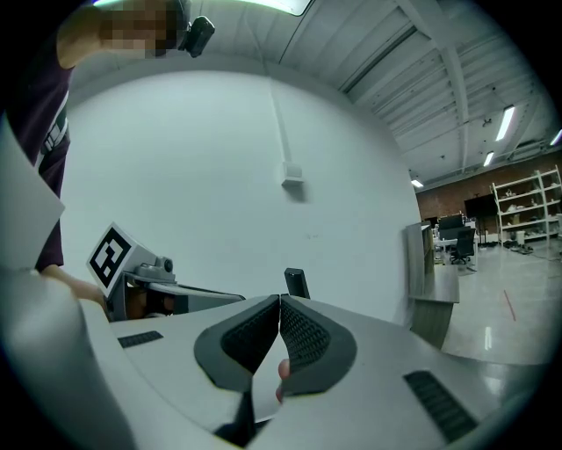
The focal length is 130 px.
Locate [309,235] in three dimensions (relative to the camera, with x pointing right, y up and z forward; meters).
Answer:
(0.114, -0.042, 0.534)

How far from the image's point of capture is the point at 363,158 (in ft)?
2.644

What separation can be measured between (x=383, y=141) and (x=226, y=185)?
160.5cm

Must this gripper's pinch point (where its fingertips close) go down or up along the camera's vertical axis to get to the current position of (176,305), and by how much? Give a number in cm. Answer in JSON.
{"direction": "down", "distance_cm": 2.4}

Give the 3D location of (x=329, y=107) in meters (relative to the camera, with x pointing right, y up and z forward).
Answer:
(0.366, 0.902, 0.781)

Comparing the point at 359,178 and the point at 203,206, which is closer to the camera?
the point at 203,206

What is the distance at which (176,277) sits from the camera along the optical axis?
32.7 centimetres

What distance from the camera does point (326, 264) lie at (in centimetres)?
54.5

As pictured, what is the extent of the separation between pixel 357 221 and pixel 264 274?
1.839 ft

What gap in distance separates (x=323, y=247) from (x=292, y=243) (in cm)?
15.0

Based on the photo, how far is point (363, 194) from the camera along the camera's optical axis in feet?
2.388

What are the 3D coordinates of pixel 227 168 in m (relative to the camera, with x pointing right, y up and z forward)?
(-0.197, 0.210, 0.444)

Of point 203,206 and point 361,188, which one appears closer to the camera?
point 203,206

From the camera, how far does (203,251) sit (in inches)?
14.77

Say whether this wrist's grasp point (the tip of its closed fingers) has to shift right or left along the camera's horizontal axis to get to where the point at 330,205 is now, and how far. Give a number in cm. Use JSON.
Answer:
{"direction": "right", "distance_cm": 23.8}

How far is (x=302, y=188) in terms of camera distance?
21.79 inches

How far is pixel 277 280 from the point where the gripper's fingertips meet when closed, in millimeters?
377

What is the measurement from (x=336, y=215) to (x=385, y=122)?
6.750 feet

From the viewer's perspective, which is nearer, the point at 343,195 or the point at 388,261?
the point at 343,195

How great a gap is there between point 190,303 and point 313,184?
0.597 m

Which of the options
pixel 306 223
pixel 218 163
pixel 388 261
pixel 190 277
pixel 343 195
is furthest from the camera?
pixel 388 261

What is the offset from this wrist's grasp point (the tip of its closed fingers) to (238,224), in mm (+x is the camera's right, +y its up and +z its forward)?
(-139, 57, 326)

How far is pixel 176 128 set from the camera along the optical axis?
378 mm

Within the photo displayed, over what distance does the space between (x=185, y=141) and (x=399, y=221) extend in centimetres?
147.3

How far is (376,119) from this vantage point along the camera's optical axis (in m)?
1.159

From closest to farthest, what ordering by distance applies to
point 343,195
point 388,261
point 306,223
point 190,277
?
point 190,277 < point 306,223 < point 343,195 < point 388,261

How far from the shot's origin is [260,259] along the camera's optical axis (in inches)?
17.49
